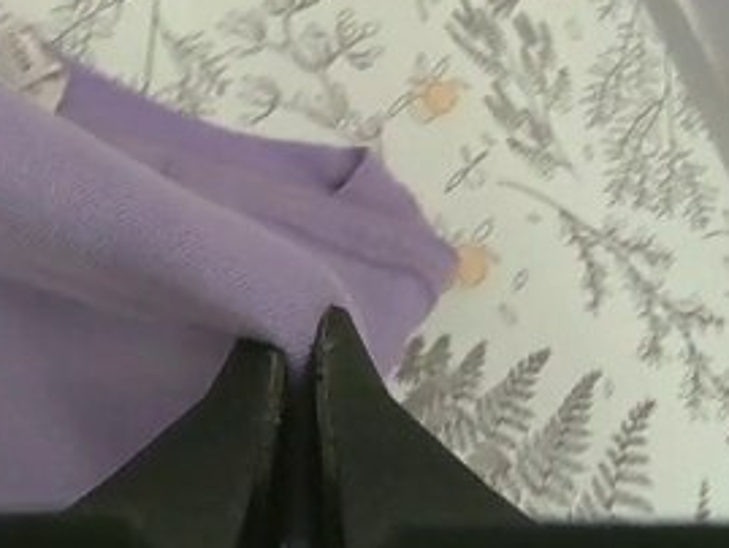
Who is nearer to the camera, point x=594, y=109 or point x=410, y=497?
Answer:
point x=410, y=497
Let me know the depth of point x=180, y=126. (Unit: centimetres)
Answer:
31.7 centimetres
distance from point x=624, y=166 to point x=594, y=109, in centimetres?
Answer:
2.2 centimetres
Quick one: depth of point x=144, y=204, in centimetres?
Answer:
14.4 centimetres
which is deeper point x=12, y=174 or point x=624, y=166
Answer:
point x=624, y=166
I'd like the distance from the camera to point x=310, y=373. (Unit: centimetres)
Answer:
12.1 centimetres
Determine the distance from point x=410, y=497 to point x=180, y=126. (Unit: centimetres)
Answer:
24.8 centimetres
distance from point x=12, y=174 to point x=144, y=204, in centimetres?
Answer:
1.8 centimetres
